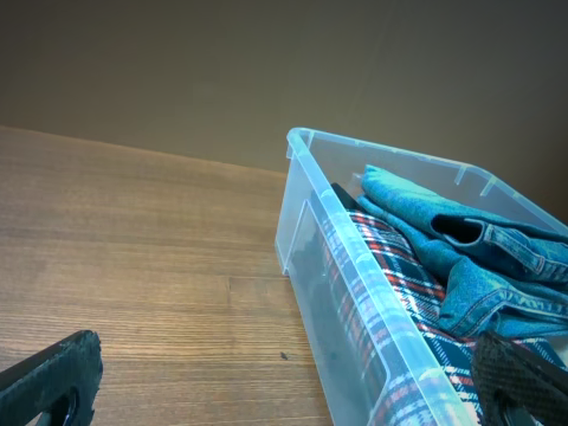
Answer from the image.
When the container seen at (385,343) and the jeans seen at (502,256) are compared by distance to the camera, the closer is the container.
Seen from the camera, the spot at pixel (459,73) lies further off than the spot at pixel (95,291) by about 27 centimetres.
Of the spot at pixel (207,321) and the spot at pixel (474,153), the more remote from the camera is the spot at pixel (474,153).
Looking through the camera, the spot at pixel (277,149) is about 62 centimetres away.
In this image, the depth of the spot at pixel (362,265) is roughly 22 centimetres.
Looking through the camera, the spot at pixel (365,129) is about 62 centimetres away.
